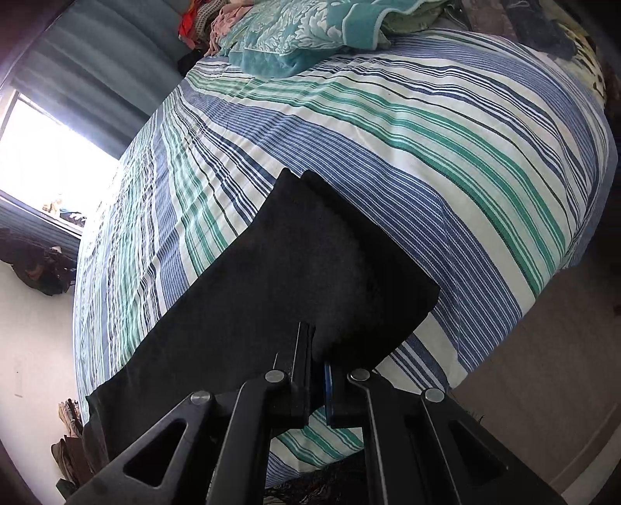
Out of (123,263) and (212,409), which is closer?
(212,409)

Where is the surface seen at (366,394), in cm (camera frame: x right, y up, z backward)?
(1.8, -4.2, -7.0)

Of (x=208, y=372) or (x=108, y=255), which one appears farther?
(x=108, y=255)

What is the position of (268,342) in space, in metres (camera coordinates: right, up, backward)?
(-0.030, -0.050, -0.153)

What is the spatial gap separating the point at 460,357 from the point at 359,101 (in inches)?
9.31

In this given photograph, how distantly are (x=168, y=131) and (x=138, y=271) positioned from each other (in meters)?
0.55

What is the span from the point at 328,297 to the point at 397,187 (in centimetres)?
8.6

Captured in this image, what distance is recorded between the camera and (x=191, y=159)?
0.37 metres

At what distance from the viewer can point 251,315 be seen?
0.541ft

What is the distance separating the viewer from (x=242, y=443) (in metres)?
0.05

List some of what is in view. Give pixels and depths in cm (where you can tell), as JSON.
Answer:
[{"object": "bright window", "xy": [46, 155]}, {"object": "teal patterned blanket", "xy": [294, 35]}, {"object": "pants", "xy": [310, 280], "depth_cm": 14.9}, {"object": "striped bed", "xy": [427, 128], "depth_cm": 14.4}]

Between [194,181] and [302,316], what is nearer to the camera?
[302,316]

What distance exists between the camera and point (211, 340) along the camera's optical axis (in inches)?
6.92

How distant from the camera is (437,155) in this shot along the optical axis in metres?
0.13

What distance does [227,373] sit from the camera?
0.16 meters

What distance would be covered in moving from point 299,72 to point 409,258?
34.8 cm

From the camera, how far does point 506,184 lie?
0.11 meters

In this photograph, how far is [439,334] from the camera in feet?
0.40
